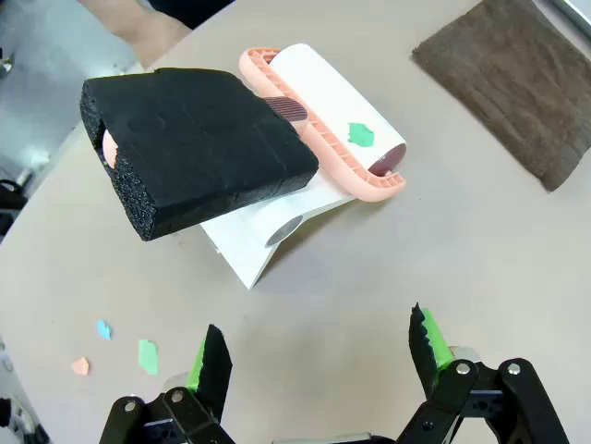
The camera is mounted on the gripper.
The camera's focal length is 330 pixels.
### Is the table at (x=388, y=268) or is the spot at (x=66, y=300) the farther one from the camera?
The spot at (x=66, y=300).

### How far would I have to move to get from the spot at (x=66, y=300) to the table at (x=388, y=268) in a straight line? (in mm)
Around 301 mm.

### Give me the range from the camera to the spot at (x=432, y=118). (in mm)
Around 240 mm.

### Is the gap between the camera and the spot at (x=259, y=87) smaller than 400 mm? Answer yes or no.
Yes.

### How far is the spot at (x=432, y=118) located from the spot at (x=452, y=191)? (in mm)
Around 61 mm.

